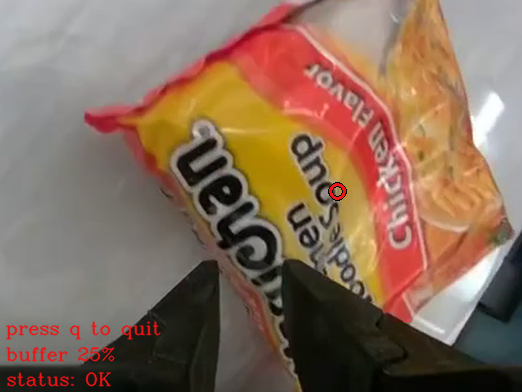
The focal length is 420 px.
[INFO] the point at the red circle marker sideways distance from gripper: right: 3 centimeters
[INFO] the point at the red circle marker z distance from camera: 12 centimeters
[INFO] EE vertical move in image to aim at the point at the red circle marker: up
